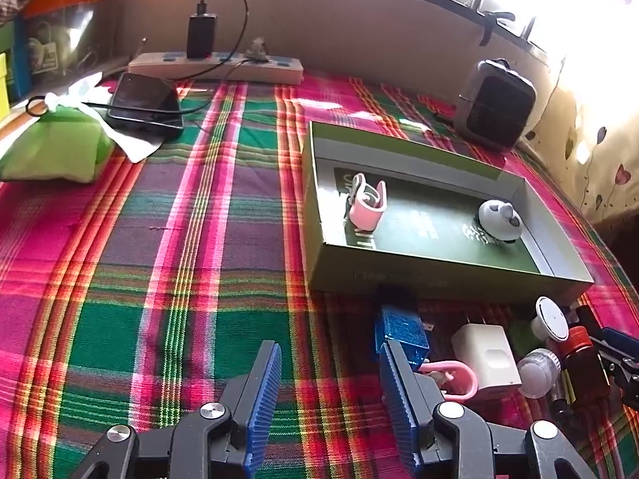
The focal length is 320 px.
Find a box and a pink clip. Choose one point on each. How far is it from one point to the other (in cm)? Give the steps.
Box: at (428, 244), depth ≈ 22.8 cm
Pink clip: at (368, 199), depth ≈ 21.6 cm
Gap across the image ≈ 5.5 cm
Depth gap = 22.8 - 21.6 = 1.2 cm
Total distance = √(gap across the image² + depth gap²) = √(5.5² + 1.2²) = 5.6 cm
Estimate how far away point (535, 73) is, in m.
0.517
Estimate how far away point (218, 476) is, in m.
0.061
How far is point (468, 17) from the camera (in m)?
0.444
